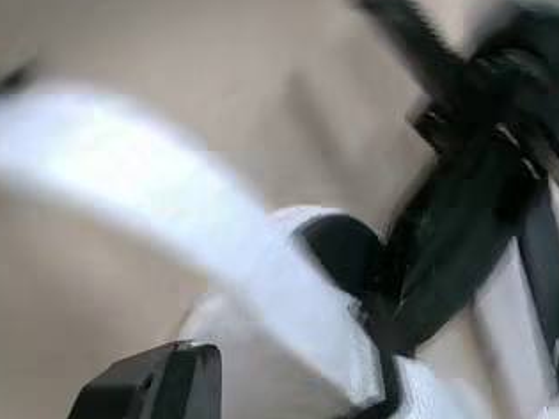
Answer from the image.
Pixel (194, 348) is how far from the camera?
The depth is 88 mm.
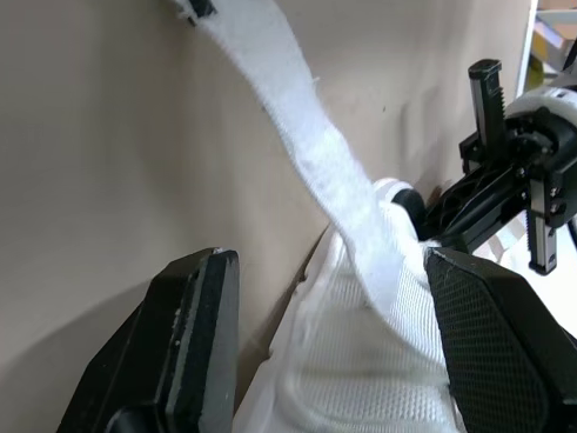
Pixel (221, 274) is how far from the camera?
The depth is 83 mm.
